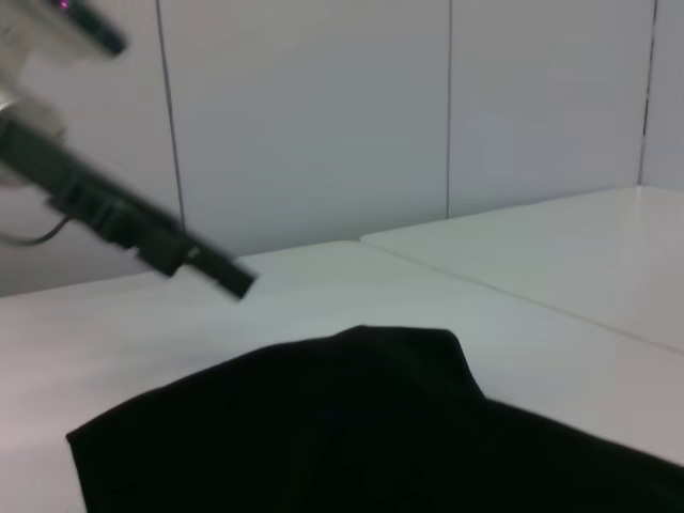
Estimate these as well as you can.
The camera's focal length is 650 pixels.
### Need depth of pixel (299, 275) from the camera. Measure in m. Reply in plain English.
The range from the camera to pixel (299, 275) is 0.707m.

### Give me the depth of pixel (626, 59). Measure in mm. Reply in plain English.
The estimated depth of pixel (626, 59) from the camera is 1050mm.

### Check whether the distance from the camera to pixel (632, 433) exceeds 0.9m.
Nope

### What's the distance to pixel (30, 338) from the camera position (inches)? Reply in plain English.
Pixel (30, 338) has a depth from the camera of 21.8in.

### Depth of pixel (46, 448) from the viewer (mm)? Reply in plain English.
The distance between the lens and pixel (46, 448) is 385mm.

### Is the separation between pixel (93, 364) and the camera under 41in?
Yep

